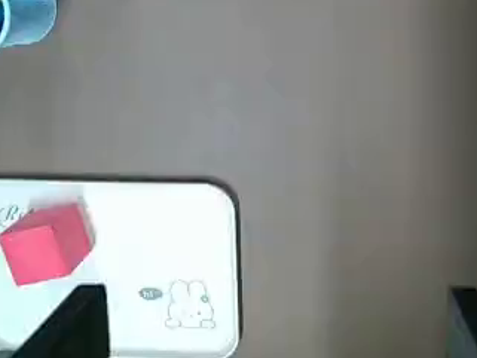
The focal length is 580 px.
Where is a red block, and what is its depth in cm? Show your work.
Location: (49, 241)
Opposite edges: (36, 209), (58, 277)
Span in pixels = √((58 - 36)² + (277 - 209)²) = 71 px
Physical span ≈ 7.9 cm
Distance from the camera = focal length · physical span / span in pixels = 580 · 7.9 / 71 = 64.5 cm
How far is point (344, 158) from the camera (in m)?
0.621
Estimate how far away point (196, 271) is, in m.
0.658
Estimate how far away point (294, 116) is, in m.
0.613
